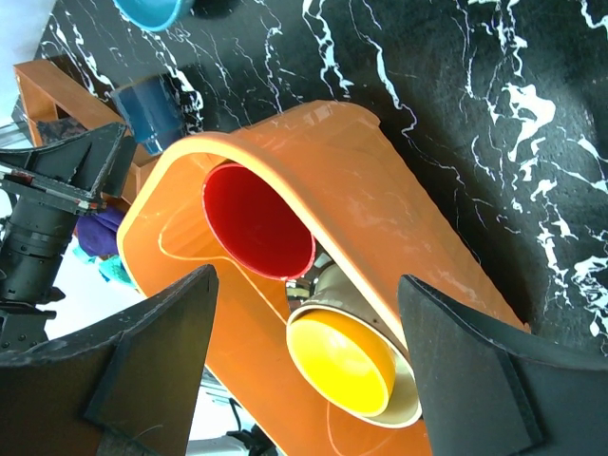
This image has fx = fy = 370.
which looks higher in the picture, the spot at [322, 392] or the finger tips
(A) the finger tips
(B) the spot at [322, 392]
(A)
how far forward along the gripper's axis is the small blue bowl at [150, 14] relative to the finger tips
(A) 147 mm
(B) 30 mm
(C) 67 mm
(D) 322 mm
(D)
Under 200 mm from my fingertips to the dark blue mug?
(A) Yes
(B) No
(B)
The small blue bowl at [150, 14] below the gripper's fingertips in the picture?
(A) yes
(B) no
(B)
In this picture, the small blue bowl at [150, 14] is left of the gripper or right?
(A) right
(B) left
(B)
